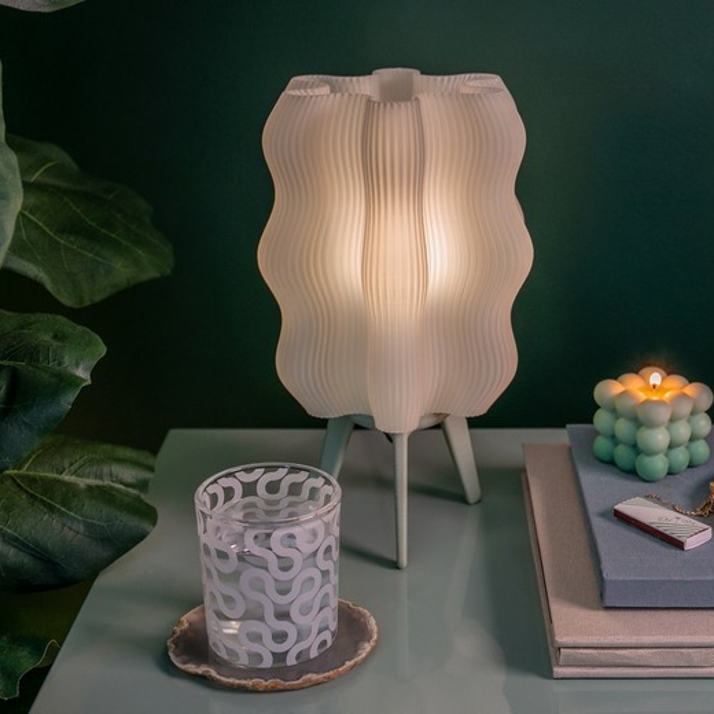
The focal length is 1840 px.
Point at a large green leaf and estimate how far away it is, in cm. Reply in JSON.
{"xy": [81, 229], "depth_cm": 107.7}
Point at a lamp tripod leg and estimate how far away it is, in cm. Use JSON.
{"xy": [401, 496], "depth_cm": 107.3}
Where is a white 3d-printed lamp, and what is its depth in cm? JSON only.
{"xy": [394, 254], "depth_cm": 104.2}
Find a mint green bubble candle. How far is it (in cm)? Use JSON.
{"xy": [652, 423], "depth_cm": 108.2}
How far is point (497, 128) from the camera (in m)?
1.04
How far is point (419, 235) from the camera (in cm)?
104.2
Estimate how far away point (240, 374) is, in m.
1.30
